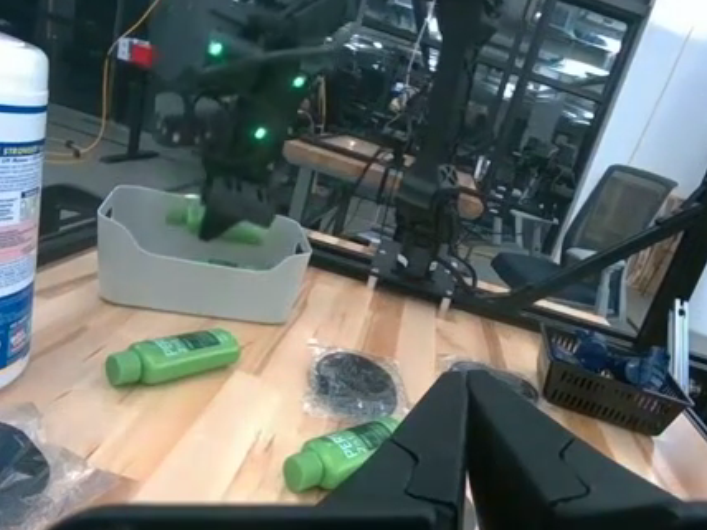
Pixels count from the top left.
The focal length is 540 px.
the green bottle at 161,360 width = 3.2 cm
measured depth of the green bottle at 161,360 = 39.4 cm
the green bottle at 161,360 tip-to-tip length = 10.1 cm
